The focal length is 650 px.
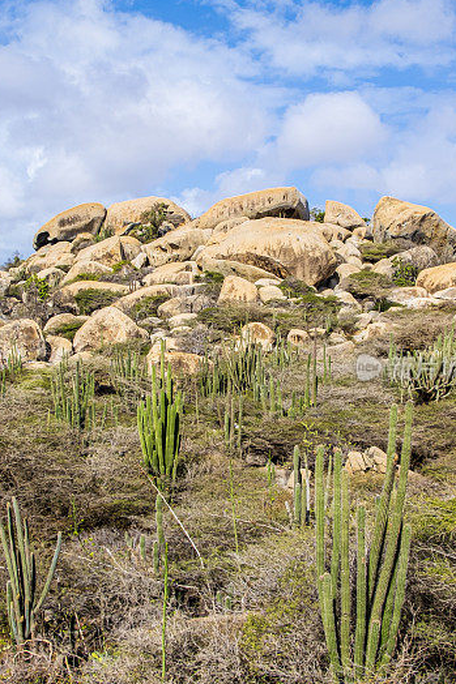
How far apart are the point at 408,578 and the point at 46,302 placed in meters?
21.2

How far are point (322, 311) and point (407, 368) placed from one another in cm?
814

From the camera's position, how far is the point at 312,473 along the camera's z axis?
8.30m

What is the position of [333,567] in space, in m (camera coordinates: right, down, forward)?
(0.62, 1.31, 3.75)

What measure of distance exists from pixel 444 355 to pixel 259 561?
806cm

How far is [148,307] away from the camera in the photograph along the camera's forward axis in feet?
69.5

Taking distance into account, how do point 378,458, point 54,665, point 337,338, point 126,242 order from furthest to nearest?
point 126,242 > point 337,338 > point 378,458 > point 54,665

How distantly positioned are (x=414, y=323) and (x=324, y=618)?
1379 cm

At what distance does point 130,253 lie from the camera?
1223 inches

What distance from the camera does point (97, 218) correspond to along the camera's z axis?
36826 mm

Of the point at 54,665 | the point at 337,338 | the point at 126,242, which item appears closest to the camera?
the point at 54,665

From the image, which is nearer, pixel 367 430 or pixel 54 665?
pixel 54 665

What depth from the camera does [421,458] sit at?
9343mm

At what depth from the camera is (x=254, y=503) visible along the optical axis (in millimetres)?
6907

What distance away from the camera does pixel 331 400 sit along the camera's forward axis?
1105cm

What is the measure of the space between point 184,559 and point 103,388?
8.08 metres

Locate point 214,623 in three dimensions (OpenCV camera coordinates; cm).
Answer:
(-8, 179, 404)

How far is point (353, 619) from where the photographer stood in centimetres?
379

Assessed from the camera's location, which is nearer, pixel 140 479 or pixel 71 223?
pixel 140 479

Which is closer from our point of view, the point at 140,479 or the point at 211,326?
the point at 140,479

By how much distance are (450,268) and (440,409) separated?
13.5m

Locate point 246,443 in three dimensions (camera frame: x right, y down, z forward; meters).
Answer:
(0.26, 1.45, 9.22)

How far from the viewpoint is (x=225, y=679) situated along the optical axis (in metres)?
3.68
